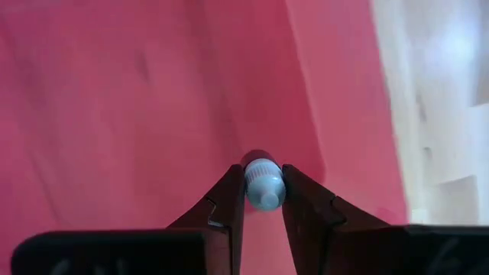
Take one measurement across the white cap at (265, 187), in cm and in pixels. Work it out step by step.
Actual size ≈ 2.1 cm
Edges: (262, 159), (268, 210)
Size in pixels = √((268 - 262)² + (210 - 159)²) = 51 px
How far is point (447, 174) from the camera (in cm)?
19.2
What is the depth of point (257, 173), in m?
0.096
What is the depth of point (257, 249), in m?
0.184
